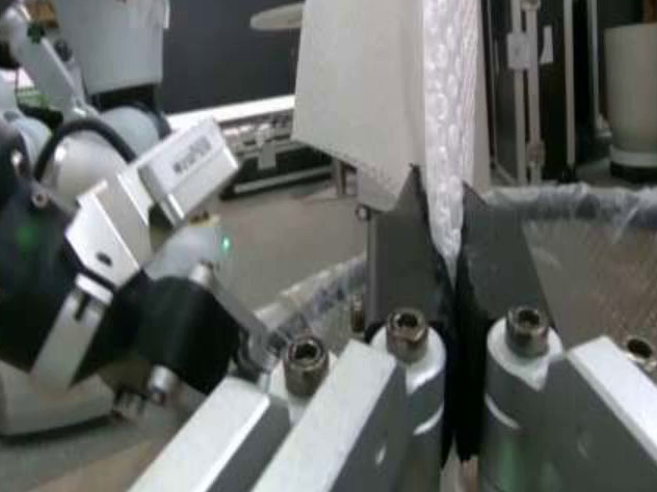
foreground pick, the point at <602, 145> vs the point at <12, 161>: The point at <12, 161>.
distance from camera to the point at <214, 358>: 20.2 centimetres.
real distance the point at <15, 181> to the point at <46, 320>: 3.8 centimetres.
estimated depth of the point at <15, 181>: 18.6 centimetres.
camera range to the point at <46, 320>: 18.6 centimetres.
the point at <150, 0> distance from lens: 110.2 centimetres.
